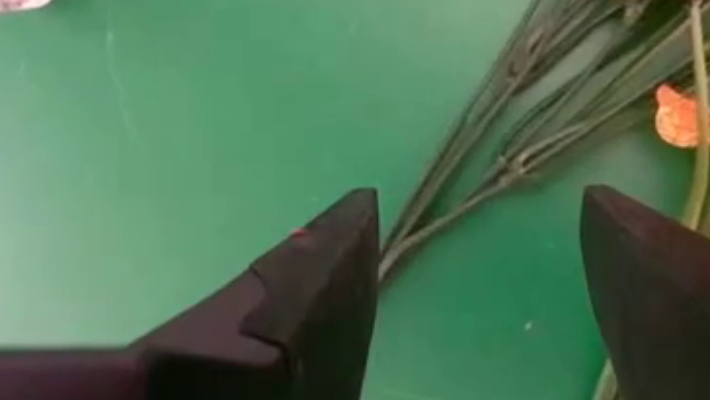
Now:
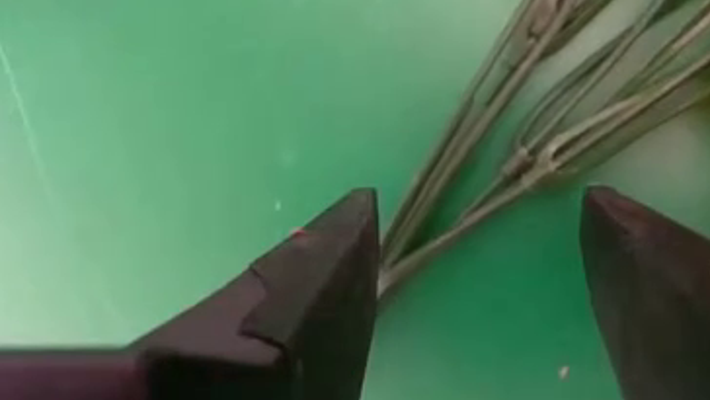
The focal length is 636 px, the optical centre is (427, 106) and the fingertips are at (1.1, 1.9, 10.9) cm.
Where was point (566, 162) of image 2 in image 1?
[531, 168]
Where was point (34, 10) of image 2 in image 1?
[139, 42]
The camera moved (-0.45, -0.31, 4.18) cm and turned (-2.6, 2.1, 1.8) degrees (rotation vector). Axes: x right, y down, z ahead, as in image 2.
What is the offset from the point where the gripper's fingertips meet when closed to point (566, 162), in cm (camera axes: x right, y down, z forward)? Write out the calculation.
In image 1: (531, 168)
Lens distortion: small
Corrected for the turn = (531, 168) rotated by (2.6, -2.1, -1.8) degrees = (508, 136)
Disparity in x = 508 − 566 = -58 px
Pixels from centre = 508 − 427 = 81 px
Depth = (focal length × move right − pixels from centre × move ahead) ÷ disparity = (636 × (-0.45) − 81 × 4.18) ÷ (-58) = (-286.2 − 338.58) ÷ (-58) = -624.78 ÷ (-58) = 10.8 cm
Right of the camera = (x − centre x) × depth ÷ focal length = (566 − 427) × 10.8 ÷ 636 = 2.4 cm
Down from the camera = (y − centre y) × depth ÷ focal length = (162 − 106) × 10.8 ÷ 636 = 1.0 cm
From the fingertips = (right, down, depth) − fingertips = (2.4, 1.0, 10.8) − (1.1, 1.9, 10.9) = (1.3, -0.9, -0.1) cm
Is that point where the fingertips would close? yes
